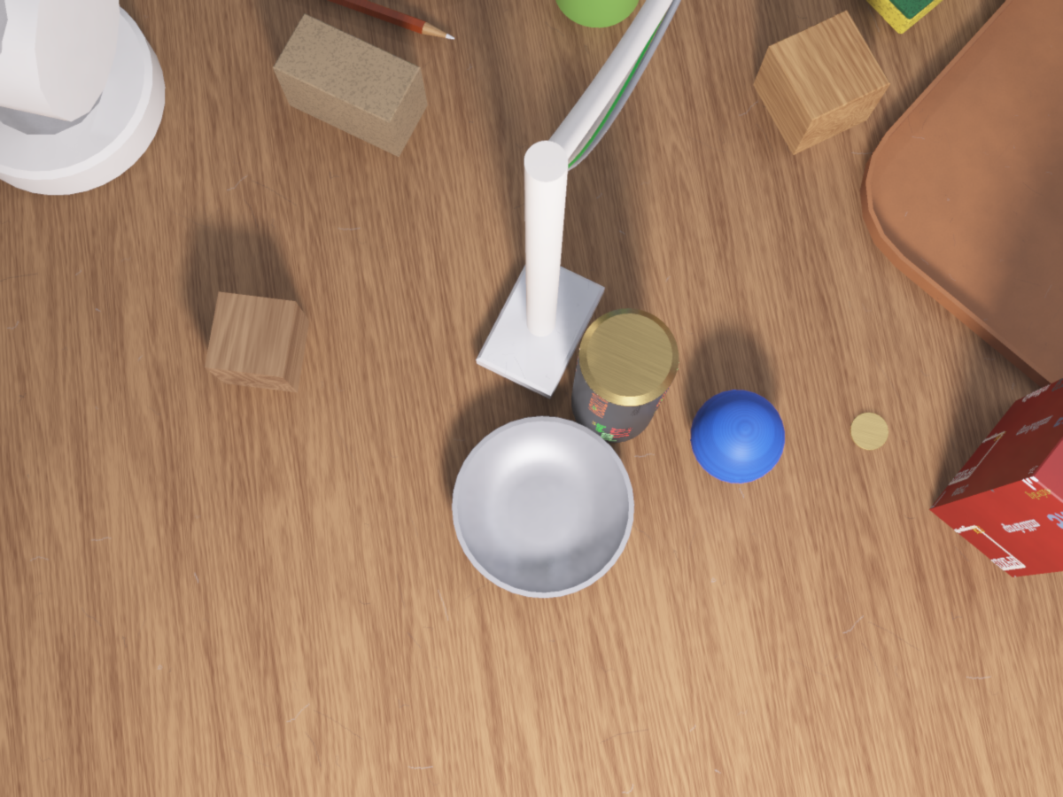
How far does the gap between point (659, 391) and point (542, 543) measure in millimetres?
157

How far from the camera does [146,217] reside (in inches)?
31.23

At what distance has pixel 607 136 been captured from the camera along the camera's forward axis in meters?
0.804

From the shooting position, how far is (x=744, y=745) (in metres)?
0.730

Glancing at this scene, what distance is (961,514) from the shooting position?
0.719 metres

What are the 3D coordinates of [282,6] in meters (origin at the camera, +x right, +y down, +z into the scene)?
(-0.169, -0.265, 0.822)

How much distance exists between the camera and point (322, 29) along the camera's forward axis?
2.487ft

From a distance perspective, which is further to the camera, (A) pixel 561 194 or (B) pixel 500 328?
(B) pixel 500 328

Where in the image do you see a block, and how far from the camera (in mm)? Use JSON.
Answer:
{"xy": [257, 342], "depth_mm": 729}

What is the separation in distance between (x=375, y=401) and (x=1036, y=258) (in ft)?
1.431

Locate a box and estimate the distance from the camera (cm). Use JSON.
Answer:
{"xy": [352, 84], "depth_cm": 75.1}

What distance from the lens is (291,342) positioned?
737mm

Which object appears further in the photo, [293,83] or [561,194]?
[293,83]

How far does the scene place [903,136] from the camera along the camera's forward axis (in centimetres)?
80.1

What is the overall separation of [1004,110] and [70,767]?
723 mm

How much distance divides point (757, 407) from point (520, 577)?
0.574 ft

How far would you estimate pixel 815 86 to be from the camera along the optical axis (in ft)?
2.465

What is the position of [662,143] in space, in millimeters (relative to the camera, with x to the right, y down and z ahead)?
(86, -169, 803)

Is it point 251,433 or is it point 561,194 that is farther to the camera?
point 251,433
